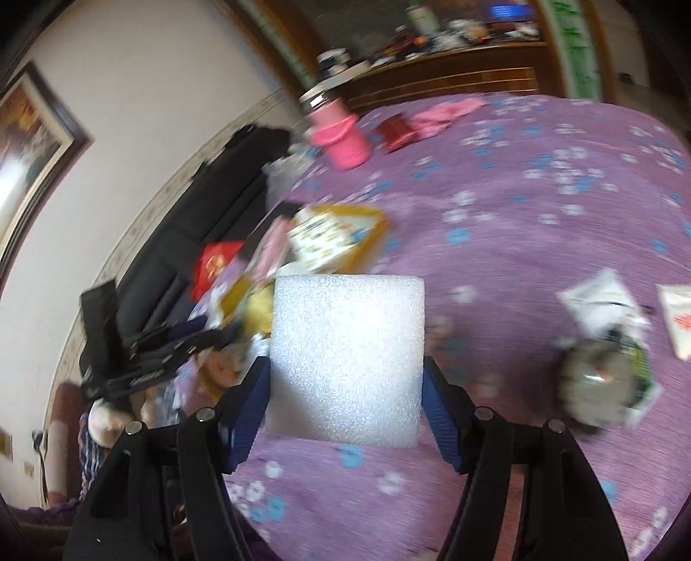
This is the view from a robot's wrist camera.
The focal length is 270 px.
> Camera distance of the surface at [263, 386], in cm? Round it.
10 cm
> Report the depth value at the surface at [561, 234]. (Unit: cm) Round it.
21 cm
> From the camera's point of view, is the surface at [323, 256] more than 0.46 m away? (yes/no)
no
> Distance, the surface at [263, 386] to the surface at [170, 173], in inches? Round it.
62 in
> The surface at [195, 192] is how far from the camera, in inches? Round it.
44 in
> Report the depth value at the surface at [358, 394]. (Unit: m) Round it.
0.10 m
